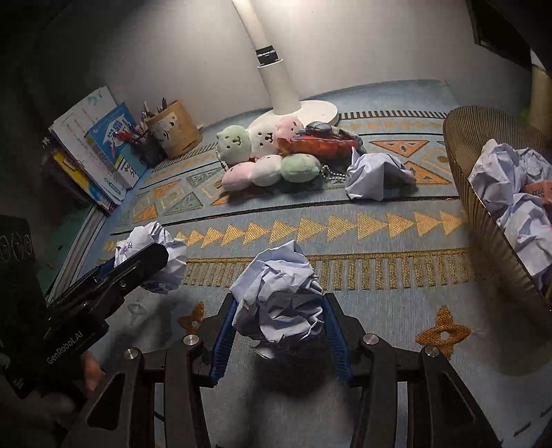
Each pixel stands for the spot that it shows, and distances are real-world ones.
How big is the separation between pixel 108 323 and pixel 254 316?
0.261 m

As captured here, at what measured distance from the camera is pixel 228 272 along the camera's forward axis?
19.3 centimetres

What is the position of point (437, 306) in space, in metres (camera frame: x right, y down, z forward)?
(0.113, 0.044, 0.115)

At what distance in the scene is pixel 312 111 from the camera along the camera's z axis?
0.988 ft

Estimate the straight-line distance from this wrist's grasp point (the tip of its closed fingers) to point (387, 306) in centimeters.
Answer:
7.5

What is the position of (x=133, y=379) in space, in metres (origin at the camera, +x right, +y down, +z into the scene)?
(-0.050, 0.047, 0.049)

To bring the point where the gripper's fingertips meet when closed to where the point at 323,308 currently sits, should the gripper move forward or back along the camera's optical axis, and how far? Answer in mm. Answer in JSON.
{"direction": "back", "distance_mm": 23}

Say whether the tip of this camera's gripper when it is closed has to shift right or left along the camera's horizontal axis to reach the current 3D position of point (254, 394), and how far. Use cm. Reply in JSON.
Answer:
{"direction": "left", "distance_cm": 1.8}

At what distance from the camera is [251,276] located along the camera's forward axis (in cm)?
11.0

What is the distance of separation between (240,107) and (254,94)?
1.86 inches

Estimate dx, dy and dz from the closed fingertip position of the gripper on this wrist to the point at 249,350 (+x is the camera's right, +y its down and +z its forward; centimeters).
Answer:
(-2.3, 4.4, 1.5)

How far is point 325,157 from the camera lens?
207mm

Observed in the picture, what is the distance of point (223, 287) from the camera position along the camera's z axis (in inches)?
7.27

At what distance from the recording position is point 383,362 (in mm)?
61

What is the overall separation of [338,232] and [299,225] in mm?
38

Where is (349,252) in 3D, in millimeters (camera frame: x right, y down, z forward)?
(57, 6, 165)

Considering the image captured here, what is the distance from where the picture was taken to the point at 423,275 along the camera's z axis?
5.17 inches

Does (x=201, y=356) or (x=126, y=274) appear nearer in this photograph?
(x=201, y=356)

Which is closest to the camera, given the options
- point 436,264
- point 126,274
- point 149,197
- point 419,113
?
point 126,274

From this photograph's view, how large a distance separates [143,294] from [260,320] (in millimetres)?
194

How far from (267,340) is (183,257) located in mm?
97

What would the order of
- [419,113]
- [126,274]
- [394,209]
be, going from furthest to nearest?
[419,113] → [394,209] → [126,274]

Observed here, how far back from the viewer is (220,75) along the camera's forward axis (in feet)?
1.081

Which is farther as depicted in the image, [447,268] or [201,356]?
[447,268]

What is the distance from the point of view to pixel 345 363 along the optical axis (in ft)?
0.224

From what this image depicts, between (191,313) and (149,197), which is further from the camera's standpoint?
(149,197)

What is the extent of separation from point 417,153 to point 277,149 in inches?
6.85
